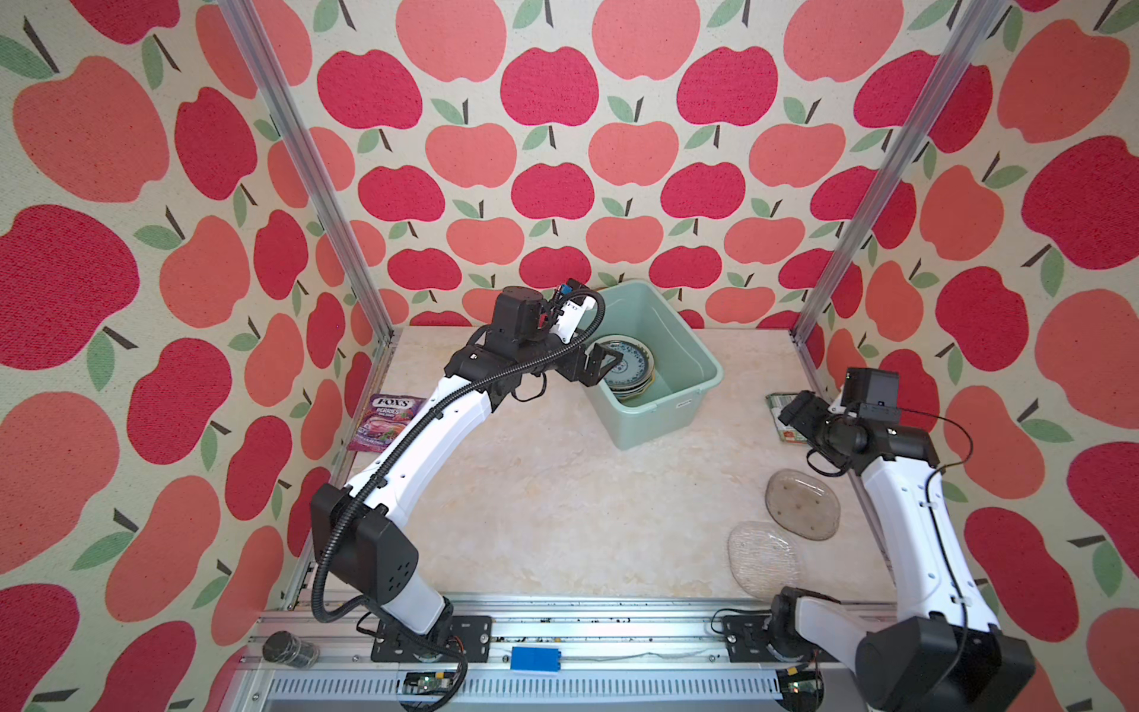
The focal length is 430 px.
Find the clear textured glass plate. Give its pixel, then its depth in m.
(743, 548), 0.854 m
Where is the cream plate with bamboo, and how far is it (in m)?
(644, 388), 1.073 m
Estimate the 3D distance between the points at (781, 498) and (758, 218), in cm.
63.3
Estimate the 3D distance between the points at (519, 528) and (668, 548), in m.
0.30
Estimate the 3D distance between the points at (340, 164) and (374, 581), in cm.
84.9
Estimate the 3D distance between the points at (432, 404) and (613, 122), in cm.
69.3
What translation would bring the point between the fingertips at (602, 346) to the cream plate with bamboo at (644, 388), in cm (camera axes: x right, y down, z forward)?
12.8, 8.4, 32.2
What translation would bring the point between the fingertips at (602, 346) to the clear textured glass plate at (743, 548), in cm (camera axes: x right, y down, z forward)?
28.4, 39.0, 10.3
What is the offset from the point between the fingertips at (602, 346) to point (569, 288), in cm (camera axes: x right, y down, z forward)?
-5.6, -8.0, -10.8
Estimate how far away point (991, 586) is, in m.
0.70
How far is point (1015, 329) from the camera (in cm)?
65.9
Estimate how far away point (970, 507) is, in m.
0.73
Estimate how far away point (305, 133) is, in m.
0.86
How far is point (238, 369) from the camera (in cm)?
71.8
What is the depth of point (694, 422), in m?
1.04
